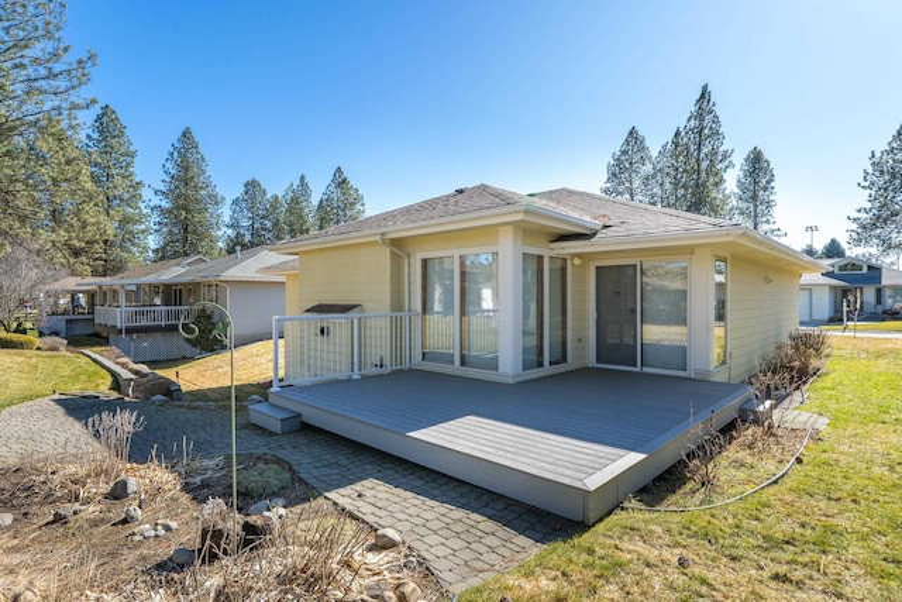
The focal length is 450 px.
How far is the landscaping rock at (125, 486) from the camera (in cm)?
374.8
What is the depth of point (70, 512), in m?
3.38
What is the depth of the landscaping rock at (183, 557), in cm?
269.9
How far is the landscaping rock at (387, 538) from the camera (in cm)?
295.8
